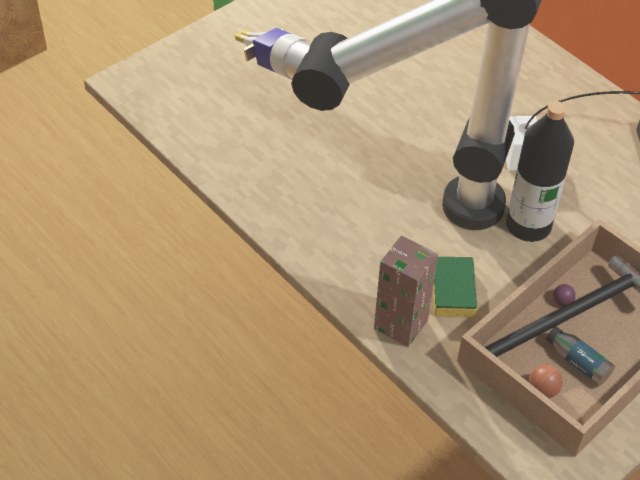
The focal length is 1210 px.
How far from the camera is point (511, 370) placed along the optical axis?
2011mm

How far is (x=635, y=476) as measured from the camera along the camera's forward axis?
3.03 meters

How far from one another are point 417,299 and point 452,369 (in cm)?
15.7

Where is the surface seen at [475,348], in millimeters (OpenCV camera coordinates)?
(262, 183, 2040)

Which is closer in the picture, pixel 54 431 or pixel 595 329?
pixel 595 329

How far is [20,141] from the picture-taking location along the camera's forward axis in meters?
3.71

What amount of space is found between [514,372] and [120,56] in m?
2.33

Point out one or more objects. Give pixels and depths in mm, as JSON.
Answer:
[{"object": "ball", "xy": [564, 294], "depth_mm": 2157}, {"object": "sponge", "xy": [455, 287], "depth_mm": 2171}]

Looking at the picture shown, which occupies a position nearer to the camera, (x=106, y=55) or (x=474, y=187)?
(x=474, y=187)

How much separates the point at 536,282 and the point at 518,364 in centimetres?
15.0

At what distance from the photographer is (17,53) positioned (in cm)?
389.1

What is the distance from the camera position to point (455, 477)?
301.6 cm

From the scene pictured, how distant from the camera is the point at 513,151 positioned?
235.0 cm

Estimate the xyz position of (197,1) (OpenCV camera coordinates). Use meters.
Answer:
(-0.418, -0.814, 4.136)

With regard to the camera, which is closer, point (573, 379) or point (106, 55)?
point (573, 379)

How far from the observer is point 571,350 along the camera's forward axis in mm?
2078

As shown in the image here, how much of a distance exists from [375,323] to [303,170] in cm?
40.1

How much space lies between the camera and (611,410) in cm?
198.8
